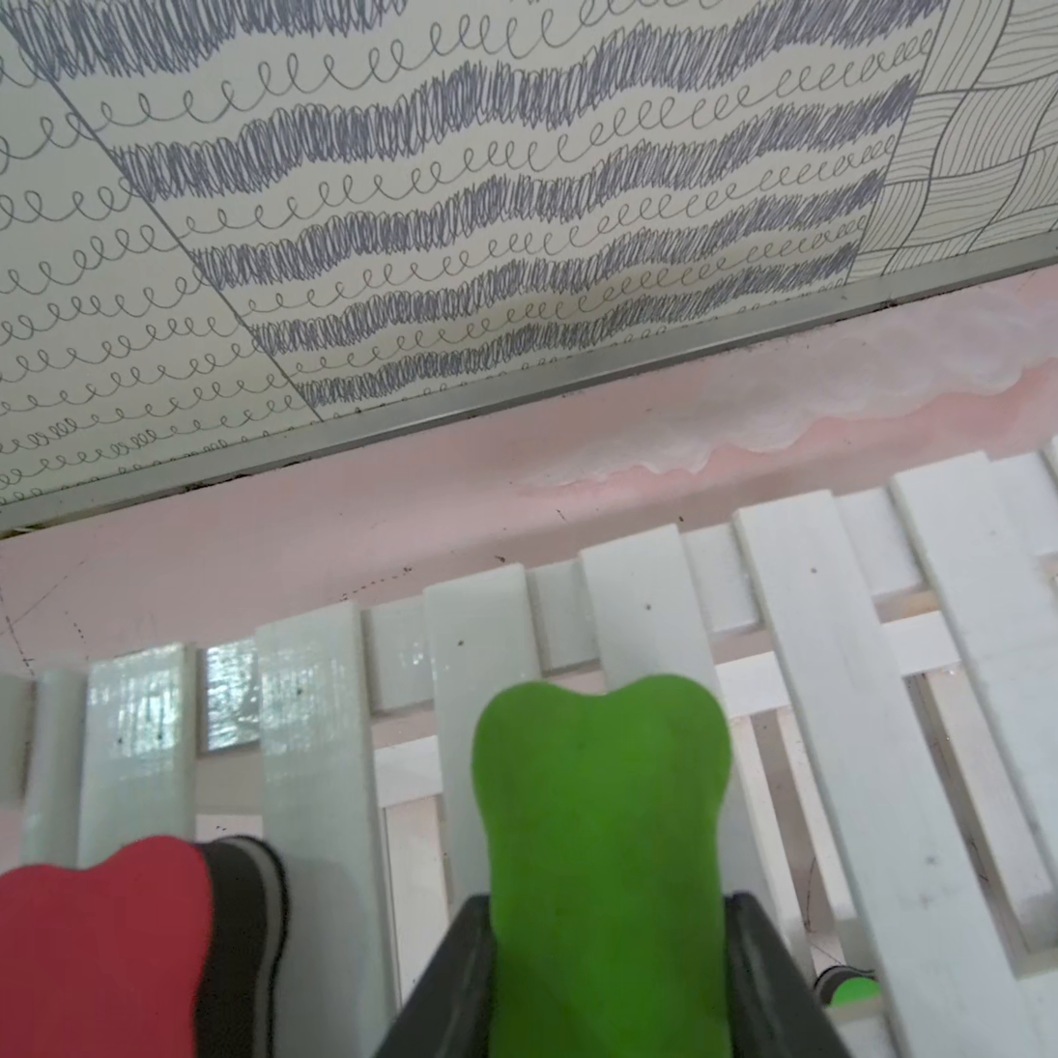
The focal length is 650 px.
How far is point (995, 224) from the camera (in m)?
0.485
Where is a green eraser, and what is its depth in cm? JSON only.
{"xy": [598, 775], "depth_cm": 8.8}
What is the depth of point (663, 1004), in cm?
7.8
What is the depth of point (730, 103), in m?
0.349
